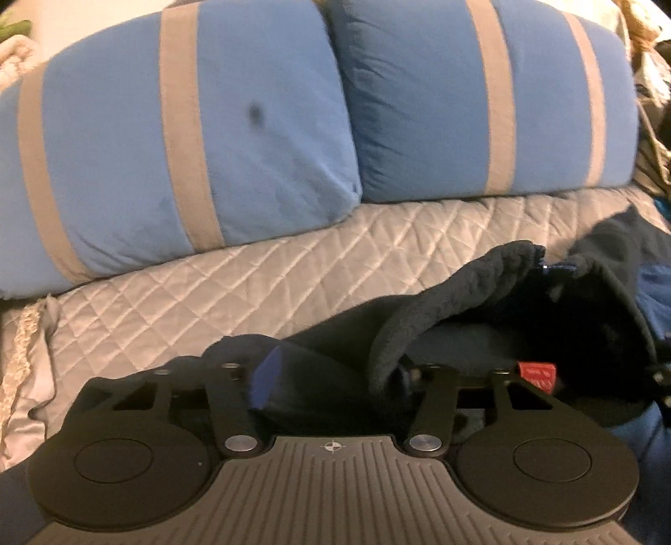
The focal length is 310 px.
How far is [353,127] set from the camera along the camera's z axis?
33.3 centimetres

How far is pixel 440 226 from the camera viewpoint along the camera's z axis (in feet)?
1.169

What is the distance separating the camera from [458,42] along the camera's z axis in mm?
269

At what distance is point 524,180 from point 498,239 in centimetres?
11.8

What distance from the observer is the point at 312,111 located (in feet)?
0.968

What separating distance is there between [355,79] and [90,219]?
13.54 inches

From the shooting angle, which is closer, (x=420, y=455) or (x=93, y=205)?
(x=420, y=455)

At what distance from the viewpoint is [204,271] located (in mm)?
342

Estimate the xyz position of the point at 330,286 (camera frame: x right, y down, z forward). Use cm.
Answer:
(-0.4, 1.0, 31.0)

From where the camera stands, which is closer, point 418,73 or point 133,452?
point 133,452

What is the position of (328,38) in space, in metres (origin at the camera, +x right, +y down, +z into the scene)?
(-0.007, -0.294, 0.295)

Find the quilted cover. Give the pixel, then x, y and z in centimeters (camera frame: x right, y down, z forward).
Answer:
[252,285], at (-8.9, 0.9, 32.3)

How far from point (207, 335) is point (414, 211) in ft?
0.929

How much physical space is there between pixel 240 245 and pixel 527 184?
1.334ft

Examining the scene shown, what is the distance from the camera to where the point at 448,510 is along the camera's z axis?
3.9 centimetres

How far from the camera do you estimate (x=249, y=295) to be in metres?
0.313

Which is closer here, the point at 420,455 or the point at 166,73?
the point at 420,455

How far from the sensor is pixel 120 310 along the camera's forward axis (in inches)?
12.07
